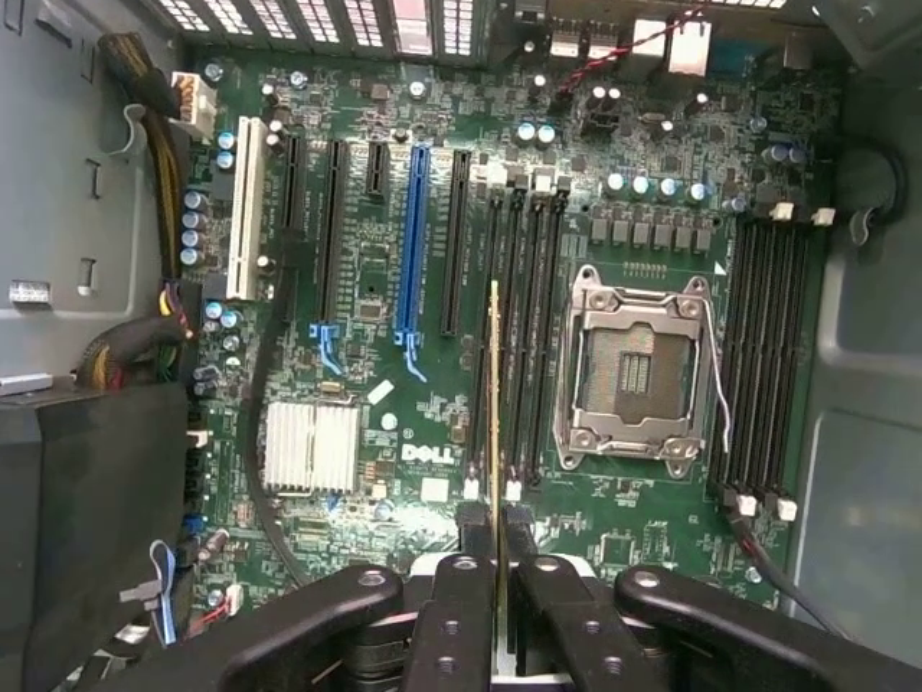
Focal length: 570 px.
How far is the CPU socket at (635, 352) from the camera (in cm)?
28.2
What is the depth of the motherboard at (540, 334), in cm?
28.5
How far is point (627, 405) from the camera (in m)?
0.285
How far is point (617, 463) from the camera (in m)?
0.290
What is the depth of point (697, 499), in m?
0.292
